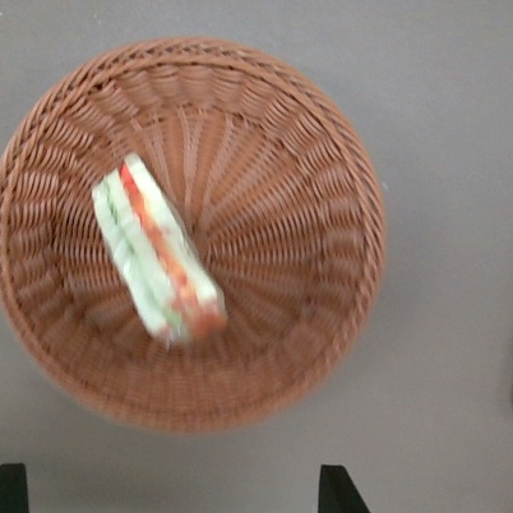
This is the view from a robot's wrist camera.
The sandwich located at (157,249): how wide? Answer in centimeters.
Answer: Around 5.3 centimeters, I'd say.
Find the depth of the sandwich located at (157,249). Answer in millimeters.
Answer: I'd estimate 323 millimeters.
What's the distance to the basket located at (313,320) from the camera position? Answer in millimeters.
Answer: It's about 416 millimeters away.
